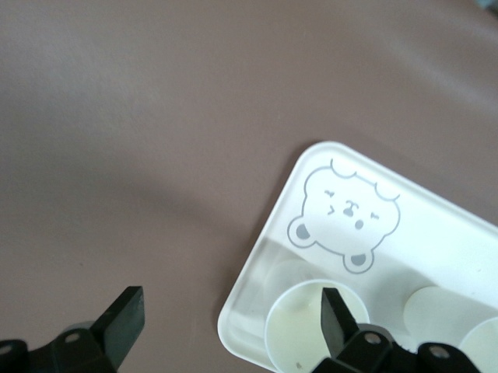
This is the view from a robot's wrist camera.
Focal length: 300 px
In the image, does the tray at (383,236) appear up or down from the cup at (289,315)?
Up
In the camera image, which side of the tray at (383,236) is the gripper on: left or right?
Left
As seen in the frame, on which horizontal side of the cup at (289,315) are the fingertips?
Left
After the gripper moves 90 millimetres in its pointing direction, are the fingertips short of the point level with the cup at (289,315)? Yes or no?
Yes
